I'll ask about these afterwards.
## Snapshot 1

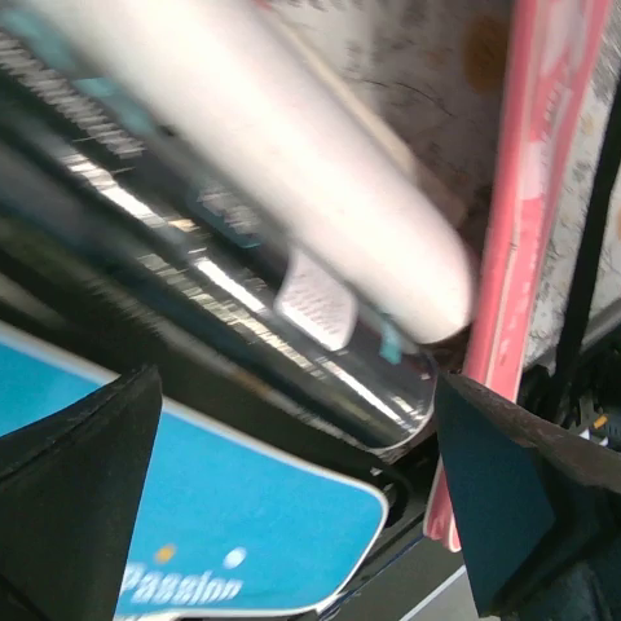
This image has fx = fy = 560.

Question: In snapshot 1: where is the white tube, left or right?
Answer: Left.

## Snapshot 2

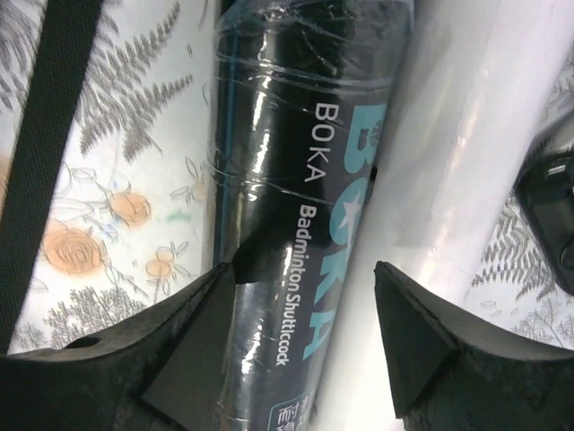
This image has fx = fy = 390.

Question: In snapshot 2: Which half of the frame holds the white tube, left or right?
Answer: Right.

